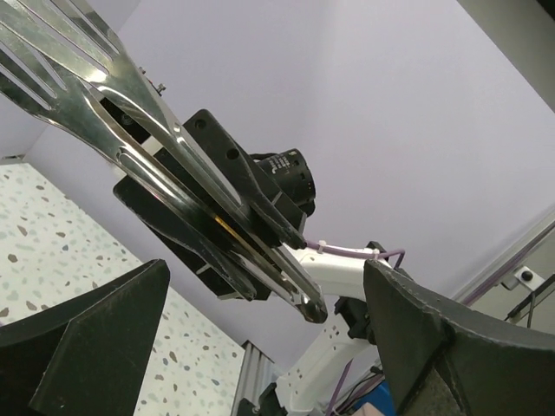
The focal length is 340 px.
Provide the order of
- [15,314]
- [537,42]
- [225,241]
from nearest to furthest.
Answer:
[225,241]
[15,314]
[537,42]

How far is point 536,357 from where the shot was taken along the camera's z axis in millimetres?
50

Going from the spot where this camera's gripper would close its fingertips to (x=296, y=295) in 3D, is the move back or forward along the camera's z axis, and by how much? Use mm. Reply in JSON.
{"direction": "forward", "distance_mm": 78}

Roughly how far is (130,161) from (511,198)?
0.903 m

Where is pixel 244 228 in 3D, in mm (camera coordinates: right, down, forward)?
(-19, 9, 169)

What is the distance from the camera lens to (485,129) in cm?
77.2

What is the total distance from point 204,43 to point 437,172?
616 mm

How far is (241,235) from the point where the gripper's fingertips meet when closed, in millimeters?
34

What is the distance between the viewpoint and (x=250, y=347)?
0.899m

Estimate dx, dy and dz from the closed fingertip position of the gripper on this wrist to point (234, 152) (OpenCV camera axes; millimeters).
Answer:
(-22, -60, 63)

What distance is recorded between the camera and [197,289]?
2.883 ft

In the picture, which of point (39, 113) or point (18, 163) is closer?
point (39, 113)

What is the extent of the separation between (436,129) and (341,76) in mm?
252

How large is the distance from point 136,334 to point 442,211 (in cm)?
82.9

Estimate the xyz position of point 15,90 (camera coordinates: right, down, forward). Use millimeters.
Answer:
(-95, -42, 118)

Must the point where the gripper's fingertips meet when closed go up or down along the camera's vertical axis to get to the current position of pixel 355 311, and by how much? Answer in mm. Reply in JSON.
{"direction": "down", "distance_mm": 125}

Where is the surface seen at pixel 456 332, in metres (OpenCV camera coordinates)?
(0.038, 0.027, 0.073)

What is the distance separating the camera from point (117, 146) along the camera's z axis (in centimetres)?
13.8

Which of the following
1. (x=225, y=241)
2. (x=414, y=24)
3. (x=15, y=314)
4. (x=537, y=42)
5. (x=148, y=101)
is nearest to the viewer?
(x=148, y=101)

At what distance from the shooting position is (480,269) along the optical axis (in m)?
0.843

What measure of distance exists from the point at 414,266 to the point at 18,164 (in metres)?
0.979

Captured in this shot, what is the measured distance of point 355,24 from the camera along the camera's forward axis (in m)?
0.734

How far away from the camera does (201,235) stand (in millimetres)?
176

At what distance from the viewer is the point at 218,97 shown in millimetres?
781

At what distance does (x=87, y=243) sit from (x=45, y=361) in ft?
2.532

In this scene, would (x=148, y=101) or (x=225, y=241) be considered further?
(x=225, y=241)

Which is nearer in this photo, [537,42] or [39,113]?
[39,113]
